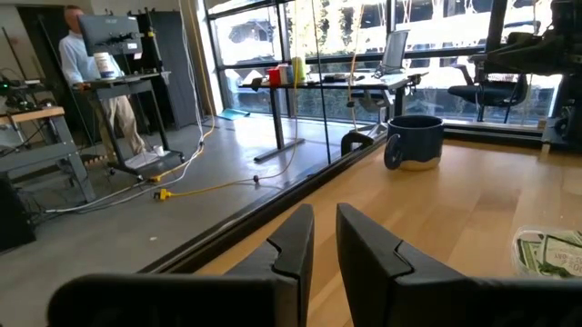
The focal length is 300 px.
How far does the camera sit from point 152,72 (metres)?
The camera is 2.905 metres from point 152,72.
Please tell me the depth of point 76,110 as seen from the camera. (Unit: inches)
Somewhere near 149.3 inches.
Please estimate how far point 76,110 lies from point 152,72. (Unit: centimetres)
About 168.9 centimetres apart.
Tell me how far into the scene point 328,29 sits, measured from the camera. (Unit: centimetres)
Its depth is about 352.2 centimetres.
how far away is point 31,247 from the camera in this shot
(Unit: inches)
Close to 79.7 inches.
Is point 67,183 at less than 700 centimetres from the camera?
yes
